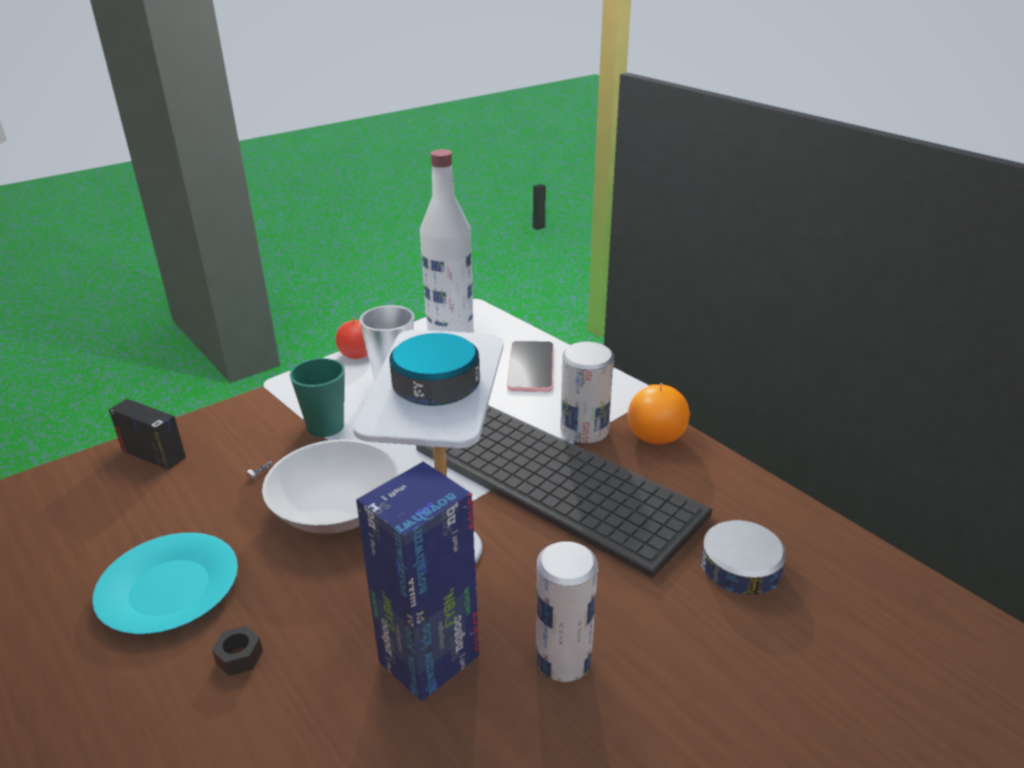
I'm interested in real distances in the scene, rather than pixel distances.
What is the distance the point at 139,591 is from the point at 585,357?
1.877ft

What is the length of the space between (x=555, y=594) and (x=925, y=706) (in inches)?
14.07

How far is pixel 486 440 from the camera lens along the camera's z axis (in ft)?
3.48

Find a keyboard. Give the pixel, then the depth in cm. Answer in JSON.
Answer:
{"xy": [579, 491], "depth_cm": 97.4}

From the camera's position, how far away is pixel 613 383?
1.21m

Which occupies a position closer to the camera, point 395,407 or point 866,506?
point 395,407

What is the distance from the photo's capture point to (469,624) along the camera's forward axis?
29.88 inches

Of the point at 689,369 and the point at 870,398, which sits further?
the point at 689,369

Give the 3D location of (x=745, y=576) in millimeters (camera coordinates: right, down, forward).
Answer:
(239, 197, 838)

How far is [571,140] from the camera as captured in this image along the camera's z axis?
17.341 feet

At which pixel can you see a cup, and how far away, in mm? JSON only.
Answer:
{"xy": [321, 398], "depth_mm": 1057}

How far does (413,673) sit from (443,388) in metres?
0.26

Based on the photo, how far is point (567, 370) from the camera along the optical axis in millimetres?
1032

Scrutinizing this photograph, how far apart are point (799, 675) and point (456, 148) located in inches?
187.48

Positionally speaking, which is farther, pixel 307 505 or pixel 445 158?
pixel 445 158

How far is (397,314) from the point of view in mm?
1184

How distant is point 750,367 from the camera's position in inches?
54.75

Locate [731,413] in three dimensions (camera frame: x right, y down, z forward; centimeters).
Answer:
(39.2, 5.3, 146.3)

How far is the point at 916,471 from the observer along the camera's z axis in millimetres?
1203
